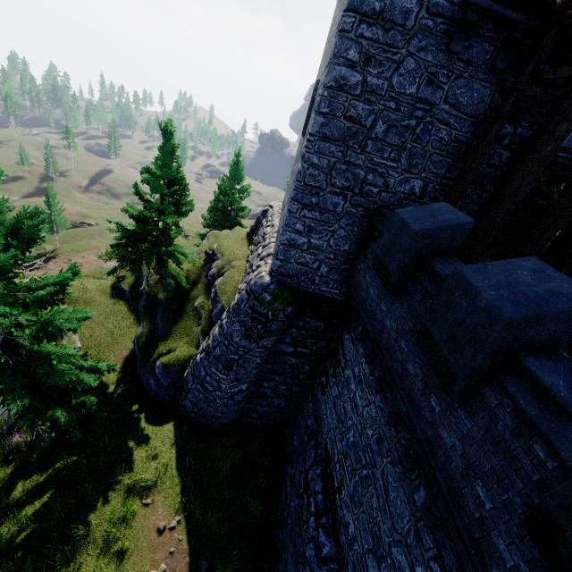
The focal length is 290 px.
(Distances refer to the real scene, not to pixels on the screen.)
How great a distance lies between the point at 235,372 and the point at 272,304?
356 cm

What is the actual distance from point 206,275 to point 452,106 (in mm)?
14523

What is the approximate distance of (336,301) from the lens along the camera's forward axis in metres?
11.9

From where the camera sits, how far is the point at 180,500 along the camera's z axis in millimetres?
10688

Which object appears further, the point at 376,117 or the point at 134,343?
the point at 134,343

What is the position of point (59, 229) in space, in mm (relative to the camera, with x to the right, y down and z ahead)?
(-34955, -8756, 44125)

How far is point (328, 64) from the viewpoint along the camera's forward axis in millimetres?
8000

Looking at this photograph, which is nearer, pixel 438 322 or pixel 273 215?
pixel 438 322

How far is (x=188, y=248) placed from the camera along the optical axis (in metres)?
24.4

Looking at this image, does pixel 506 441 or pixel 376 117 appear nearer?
pixel 506 441

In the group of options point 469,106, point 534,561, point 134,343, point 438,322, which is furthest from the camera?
point 134,343

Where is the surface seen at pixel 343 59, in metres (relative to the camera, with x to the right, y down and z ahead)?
(1.54, -6.07, 7.66)

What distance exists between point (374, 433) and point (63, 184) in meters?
98.2

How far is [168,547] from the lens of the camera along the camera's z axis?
9484 millimetres

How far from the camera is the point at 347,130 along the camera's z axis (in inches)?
336

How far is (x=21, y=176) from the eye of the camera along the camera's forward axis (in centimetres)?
7306

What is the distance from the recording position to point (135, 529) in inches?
382

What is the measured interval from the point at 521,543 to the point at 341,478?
650 centimetres

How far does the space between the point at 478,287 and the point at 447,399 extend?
2.16 m

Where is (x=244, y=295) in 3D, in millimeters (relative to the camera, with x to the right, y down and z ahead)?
(-1682, 380, 11578)

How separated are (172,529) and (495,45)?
17522 millimetres

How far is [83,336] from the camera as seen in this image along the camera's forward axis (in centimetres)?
1703

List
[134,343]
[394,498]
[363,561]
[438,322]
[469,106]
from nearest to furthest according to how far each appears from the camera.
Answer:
1. [438,322]
2. [394,498]
3. [363,561]
4. [469,106]
5. [134,343]
